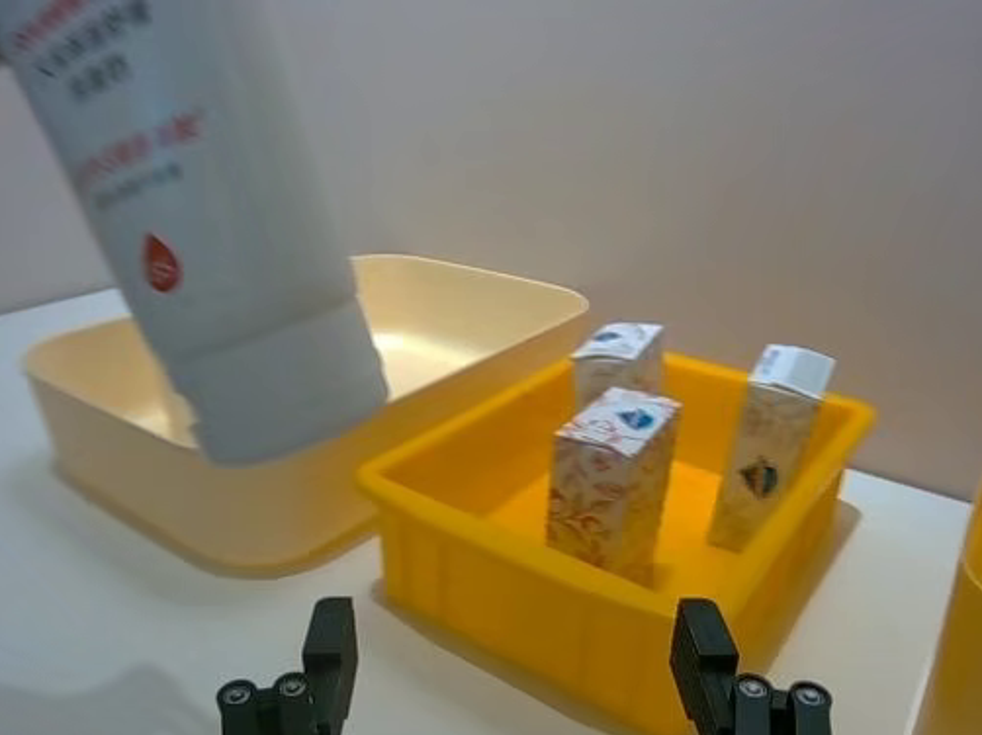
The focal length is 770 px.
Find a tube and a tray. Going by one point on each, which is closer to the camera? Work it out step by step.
Tube: pixel (159, 96), depth ≈ 14.6 cm
Tray: pixel (554, 624), depth ≈ 31.4 cm
Comparison: 14.6 < 31.4
Closer: tube
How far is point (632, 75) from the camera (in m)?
0.506
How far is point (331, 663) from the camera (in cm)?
15.6
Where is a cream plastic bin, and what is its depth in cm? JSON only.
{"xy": [458, 331], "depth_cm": 67.4}
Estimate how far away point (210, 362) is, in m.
0.163
